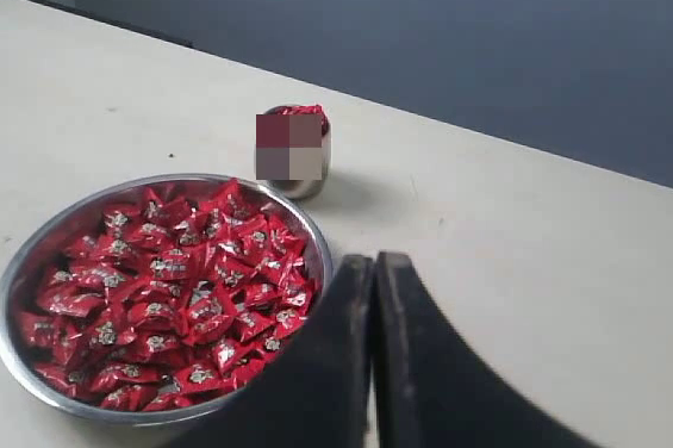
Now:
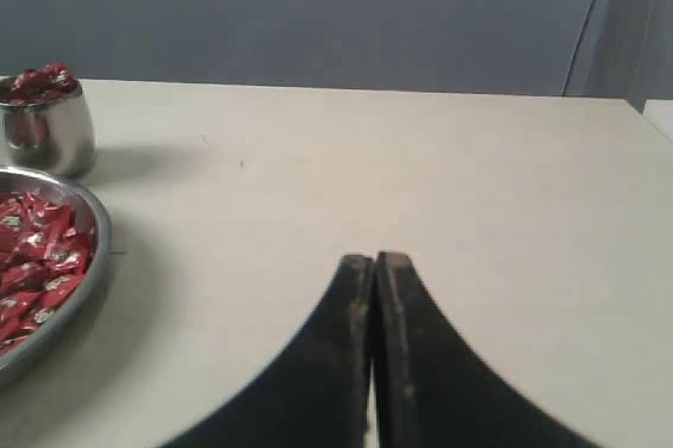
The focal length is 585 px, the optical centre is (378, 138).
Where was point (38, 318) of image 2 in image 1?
[268, 345]
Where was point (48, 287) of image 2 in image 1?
[278, 317]
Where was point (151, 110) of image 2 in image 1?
[374, 137]
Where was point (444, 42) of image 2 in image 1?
[670, 106]
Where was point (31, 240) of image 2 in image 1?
[272, 264]
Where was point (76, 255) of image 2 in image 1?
[304, 295]
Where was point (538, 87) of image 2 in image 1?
out of view
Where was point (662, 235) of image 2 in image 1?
out of view
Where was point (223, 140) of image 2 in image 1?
[429, 189]
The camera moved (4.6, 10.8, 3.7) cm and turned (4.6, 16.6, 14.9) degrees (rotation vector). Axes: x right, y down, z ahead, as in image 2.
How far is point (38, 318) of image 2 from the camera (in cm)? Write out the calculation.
Match in image 1: (268, 345)
Lens distortion: small
Without the rotation = (268, 345) rotated by (-4.6, -16.6, -14.9) degrees = (145, 469)
Disparity in y = 469 − 318 = 151 px
Pixels from centre = 469 − 138 = 331 px
Depth = (focal length × move down − pixels from centre × move ahead) / disparity = (585 × 10.8 − 331 × 3.7) / 151 = (6318 − 1224.7) / 151 = 5093.3 / 151 = 33.7 cm
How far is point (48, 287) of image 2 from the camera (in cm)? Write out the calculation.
Match in image 1: (278, 317)
Lens distortion: small
Without the rotation = (278, 317) rotated by (-4.6, -16.6, -14.9) degrees = (149, 434)
Disparity in y = 434 − 287 = 147 px
Pixels from centre = 434 − 138 = 296 px
Depth = (focal length × move down − pixels from centre × move ahead) / disparity = (585 × 10.8 − 296 × 3.7) / 147 = (6318 − 1095.2) / 147 = 5222.8 / 147 = 35.5 cm
